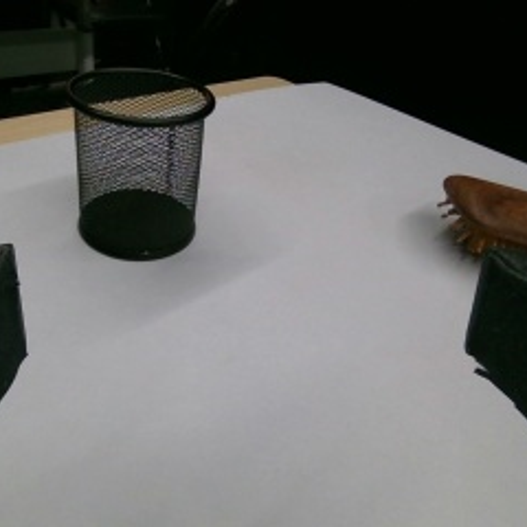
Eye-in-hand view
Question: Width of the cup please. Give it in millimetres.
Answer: 74

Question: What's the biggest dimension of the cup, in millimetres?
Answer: 127

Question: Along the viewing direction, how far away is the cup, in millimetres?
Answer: 253

